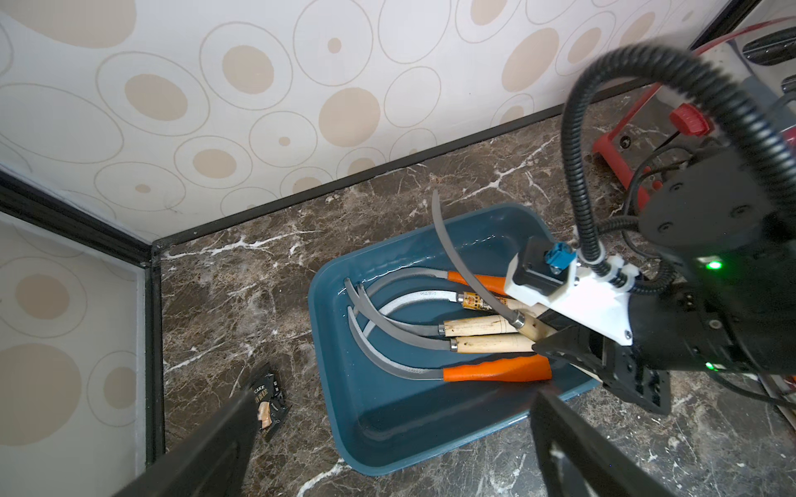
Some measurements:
Projected onto the approach axis, the distance from the fingertips to the teal storage tray at (388, 425) comes to 0.169 metres.
Compared with the fingertips, the teal storage tray at (388, 425) sits off to the side by 0.008 metres left.
Measured in the wrist cam image, the teal storage tray at (388, 425)'s vertical distance from the end effector's aim line is 0.278 metres down.
